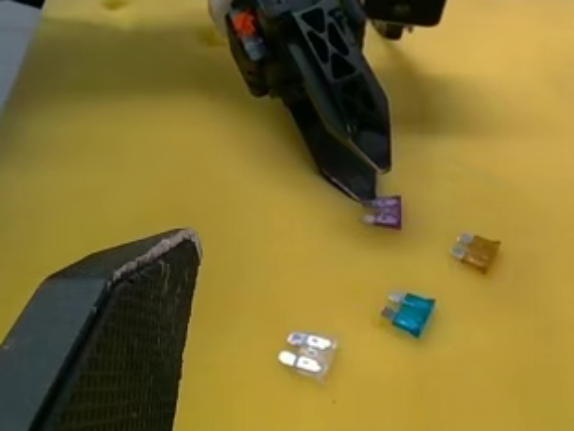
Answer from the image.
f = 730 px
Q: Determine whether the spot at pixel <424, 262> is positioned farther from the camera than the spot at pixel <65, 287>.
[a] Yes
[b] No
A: a
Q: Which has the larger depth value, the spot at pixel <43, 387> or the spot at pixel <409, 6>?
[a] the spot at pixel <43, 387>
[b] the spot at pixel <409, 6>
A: b
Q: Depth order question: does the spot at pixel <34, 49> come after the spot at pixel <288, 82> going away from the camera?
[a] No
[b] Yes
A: b
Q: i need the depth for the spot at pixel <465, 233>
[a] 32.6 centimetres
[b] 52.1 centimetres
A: a
